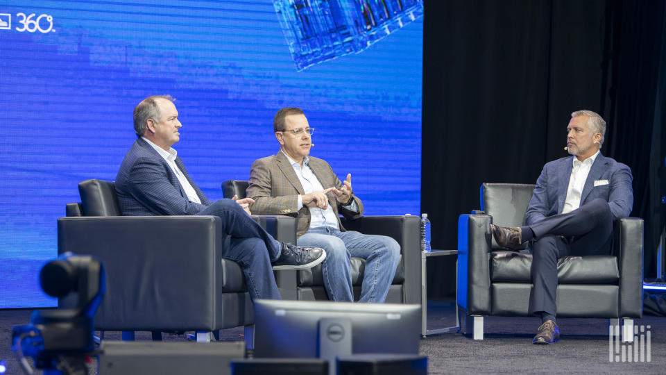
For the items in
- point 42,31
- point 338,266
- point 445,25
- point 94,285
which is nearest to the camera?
point 94,285

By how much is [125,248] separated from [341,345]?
250 centimetres

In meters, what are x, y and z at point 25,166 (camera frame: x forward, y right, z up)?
(9.08, -1.94, 0.13)

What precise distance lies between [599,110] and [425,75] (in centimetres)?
147

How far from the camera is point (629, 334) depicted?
7320mm

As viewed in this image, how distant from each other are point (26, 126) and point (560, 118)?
14.1 feet

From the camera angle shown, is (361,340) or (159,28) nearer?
(361,340)

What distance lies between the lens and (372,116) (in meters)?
10.3

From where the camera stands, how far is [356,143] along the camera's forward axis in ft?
33.7

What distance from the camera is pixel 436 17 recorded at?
10.8 metres

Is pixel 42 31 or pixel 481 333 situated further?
pixel 42 31

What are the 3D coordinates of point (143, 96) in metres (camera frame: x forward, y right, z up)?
(9.40, -1.24, 0.60)

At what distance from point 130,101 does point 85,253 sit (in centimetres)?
388

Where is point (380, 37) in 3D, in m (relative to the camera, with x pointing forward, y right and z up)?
(10.34, 0.34, 1.08)

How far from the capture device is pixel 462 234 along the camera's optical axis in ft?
25.2

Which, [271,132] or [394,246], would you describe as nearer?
[394,246]

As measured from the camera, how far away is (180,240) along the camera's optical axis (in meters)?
5.56

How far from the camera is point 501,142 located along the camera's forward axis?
1123 centimetres

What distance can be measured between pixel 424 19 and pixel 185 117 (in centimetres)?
222

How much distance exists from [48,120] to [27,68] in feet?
1.16

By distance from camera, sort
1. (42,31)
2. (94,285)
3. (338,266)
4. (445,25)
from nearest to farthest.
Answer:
(94,285) < (338,266) < (42,31) < (445,25)

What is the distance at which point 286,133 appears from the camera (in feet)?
24.0

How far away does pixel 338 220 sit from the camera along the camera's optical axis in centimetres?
734
